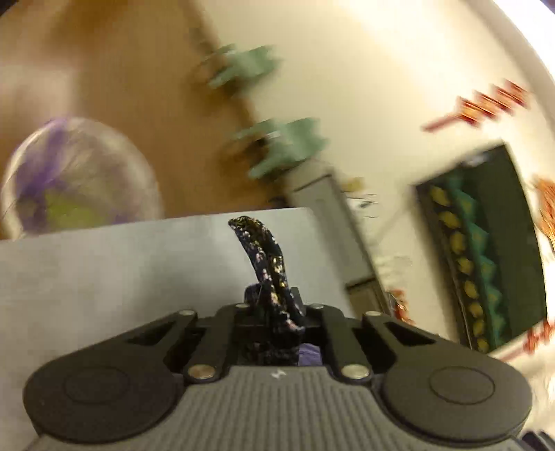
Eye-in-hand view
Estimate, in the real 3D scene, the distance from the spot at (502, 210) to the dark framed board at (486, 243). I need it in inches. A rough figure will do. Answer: ~10 in
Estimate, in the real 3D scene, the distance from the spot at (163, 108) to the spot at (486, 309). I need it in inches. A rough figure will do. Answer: ~91 in
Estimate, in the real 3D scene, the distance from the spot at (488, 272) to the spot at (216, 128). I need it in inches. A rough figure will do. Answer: ~78 in
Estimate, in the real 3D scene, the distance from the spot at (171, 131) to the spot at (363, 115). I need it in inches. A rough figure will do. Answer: ~48 in
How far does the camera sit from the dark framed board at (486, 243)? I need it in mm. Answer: ~1272 mm
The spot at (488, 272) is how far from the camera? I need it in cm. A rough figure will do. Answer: ~127 cm
